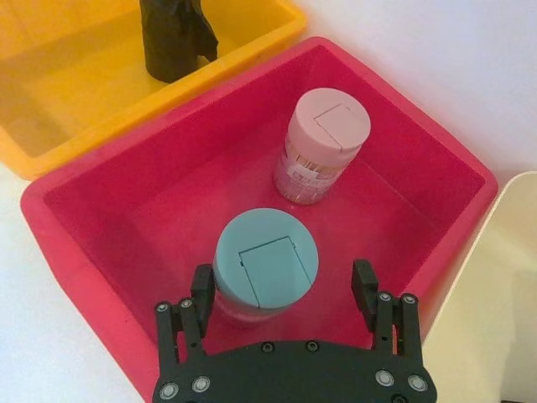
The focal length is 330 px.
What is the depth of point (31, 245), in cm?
21.7
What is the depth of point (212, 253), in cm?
23.4
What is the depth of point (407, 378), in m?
0.10
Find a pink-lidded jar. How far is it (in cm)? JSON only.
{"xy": [329, 130], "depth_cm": 19.6}
